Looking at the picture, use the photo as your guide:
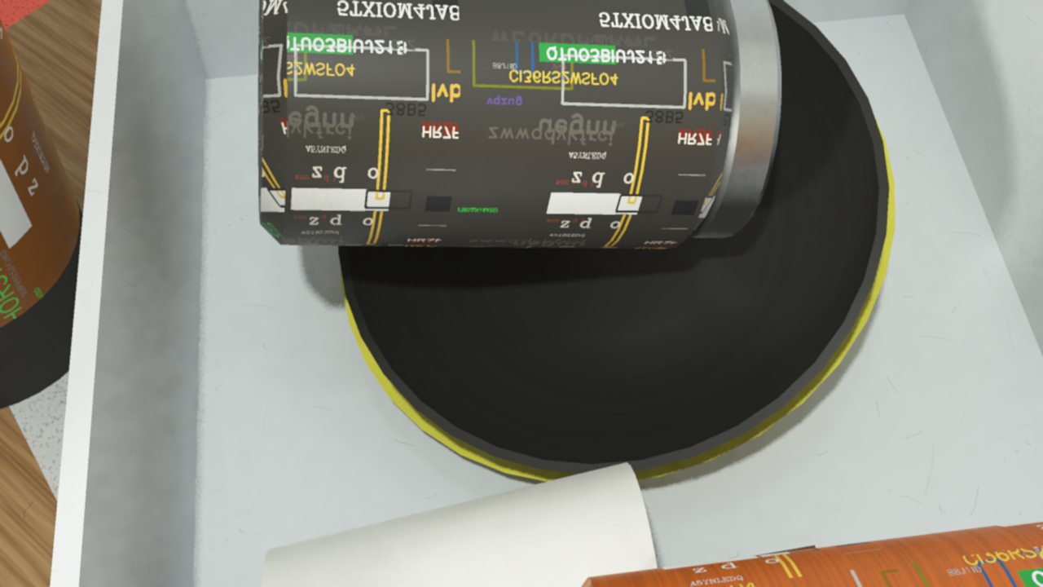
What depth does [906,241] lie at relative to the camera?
1.662 feet

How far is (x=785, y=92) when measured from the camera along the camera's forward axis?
0.456 meters

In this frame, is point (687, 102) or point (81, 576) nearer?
point (81, 576)

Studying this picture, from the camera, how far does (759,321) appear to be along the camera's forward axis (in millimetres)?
442

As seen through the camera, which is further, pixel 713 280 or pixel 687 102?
pixel 713 280

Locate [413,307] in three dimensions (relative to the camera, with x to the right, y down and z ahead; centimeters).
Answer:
(-3.6, 0.5, 46.1)

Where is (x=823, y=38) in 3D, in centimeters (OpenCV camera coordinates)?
(9.5, -8.0, 44.0)

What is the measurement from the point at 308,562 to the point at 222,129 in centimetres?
23.6

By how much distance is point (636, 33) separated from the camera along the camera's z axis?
15.06 inches

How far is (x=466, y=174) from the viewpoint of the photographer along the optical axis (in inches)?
14.96

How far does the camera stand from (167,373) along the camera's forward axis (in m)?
0.426

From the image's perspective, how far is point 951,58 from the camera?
0.531 metres

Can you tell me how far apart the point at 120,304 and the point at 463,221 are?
0.315ft

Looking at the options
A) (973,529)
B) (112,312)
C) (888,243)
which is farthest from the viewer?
(888,243)

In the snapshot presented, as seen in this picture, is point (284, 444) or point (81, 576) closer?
point (81, 576)

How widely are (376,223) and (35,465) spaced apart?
6.26 inches

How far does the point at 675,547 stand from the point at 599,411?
4.9 centimetres

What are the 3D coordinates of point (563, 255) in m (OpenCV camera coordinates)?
(0.014, -0.013, 0.470)

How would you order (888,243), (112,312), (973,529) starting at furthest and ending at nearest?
1. (888,243)
2. (112,312)
3. (973,529)

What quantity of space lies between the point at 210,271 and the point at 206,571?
0.118m

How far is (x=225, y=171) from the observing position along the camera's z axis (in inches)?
20.92

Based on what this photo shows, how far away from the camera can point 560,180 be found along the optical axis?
1.267 ft

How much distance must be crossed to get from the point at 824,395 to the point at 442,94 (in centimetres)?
18.0
